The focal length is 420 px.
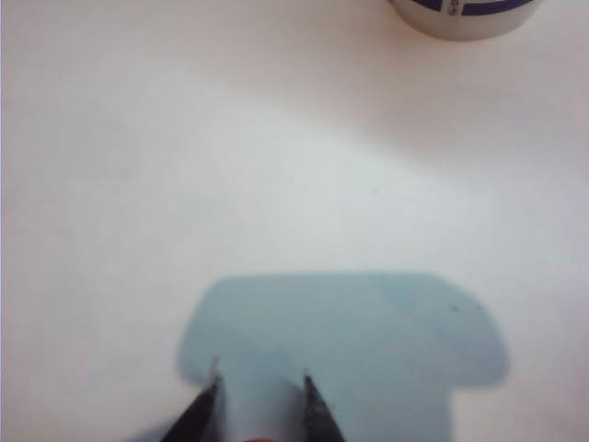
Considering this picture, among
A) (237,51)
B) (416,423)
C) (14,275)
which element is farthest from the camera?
(237,51)

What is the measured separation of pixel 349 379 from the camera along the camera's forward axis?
0.333 ft

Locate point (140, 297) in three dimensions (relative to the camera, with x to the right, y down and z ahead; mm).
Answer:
(-44, 21, 115)

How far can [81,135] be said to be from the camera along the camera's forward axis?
13.8 centimetres

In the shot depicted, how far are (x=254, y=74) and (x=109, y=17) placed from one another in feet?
0.21

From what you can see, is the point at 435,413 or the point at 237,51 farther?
the point at 237,51

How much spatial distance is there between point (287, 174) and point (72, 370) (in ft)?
0.26

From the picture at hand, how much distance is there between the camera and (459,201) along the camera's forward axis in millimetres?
116

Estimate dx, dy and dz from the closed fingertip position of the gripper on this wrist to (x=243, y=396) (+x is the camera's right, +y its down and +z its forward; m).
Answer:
(-0.005, 0.006, 0.007)

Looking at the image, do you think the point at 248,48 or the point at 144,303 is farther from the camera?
the point at 248,48

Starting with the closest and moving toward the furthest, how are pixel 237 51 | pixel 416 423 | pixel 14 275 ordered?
pixel 416 423, pixel 14 275, pixel 237 51

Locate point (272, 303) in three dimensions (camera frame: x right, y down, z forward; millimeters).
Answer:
(-7, 22, 110)

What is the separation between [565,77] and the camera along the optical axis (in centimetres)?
12.7

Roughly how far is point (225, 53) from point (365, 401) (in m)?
0.12

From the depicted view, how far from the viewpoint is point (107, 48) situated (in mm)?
152

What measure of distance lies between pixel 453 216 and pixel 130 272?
0.09m

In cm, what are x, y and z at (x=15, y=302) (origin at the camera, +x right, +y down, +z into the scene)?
(-8.0, 2.3, 11.8)

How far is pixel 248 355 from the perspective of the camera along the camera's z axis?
0.11m

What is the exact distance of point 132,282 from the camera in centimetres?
11.7

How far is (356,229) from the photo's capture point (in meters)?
0.12

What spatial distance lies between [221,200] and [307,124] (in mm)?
36

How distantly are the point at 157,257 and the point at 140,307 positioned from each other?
14 mm

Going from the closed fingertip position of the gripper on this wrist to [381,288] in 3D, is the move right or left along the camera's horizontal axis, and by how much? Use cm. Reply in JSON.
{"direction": "right", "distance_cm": 3.0}

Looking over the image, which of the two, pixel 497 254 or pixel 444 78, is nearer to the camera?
pixel 497 254

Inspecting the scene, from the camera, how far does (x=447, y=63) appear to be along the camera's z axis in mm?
133

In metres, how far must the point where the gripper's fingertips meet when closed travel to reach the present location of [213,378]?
0.01
